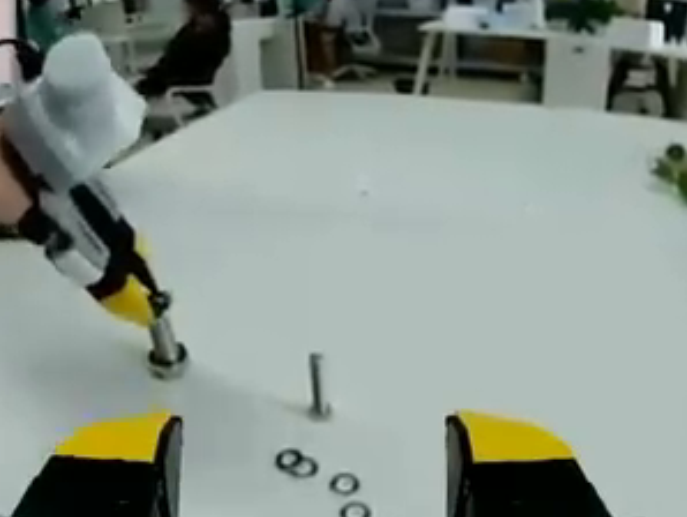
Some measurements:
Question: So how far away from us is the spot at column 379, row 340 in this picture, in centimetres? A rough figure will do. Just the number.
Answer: 42

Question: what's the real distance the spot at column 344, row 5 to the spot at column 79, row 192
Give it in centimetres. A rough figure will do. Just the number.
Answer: 485

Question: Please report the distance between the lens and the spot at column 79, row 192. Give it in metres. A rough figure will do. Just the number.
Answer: 0.28

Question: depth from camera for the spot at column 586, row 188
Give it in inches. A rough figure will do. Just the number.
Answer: 26

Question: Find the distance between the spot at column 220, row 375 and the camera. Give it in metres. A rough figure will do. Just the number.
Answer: 0.39

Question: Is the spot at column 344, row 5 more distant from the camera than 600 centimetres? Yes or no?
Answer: no

